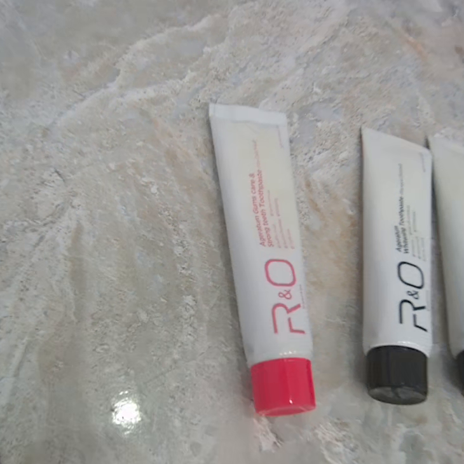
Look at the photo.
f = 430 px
| the white toothpaste tube @ (397,164) range from camera (centimeters) | 26 |
| the red cap @ (283,381) depth (from camera) (centimeters) | 18 |
| the white toothpaste tube @ (397,164) - width (centimeters) | 3 |
| estimated 3D distance, the white toothpaste tube @ (397,164) to the red cap @ (283,381) (centimeters) | 15 |
